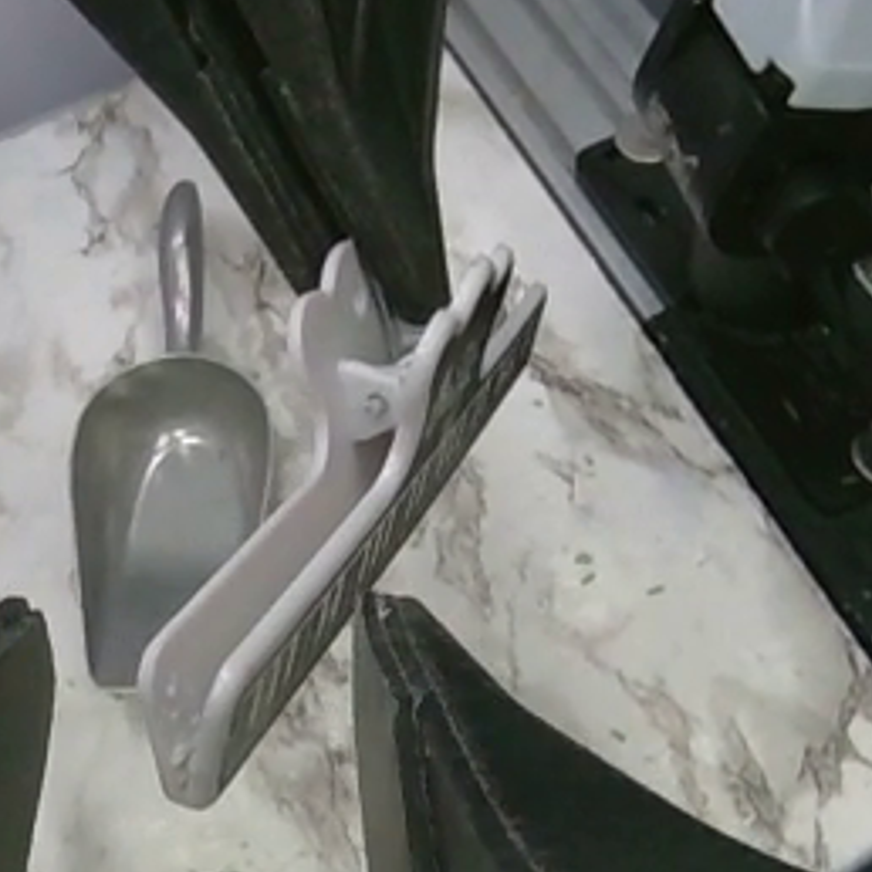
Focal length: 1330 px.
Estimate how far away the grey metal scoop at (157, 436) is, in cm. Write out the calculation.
True size ~ 7.9 cm
Opposite edges: (76, 436), (268, 436)
Size in the image = 268 - 76 = 192 px
Distance = focal length * true size / size in the image = 1330 * 7.9 / 192 = 54.7 cm
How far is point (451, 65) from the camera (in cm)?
63.9
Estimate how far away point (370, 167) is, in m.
0.19
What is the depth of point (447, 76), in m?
0.64
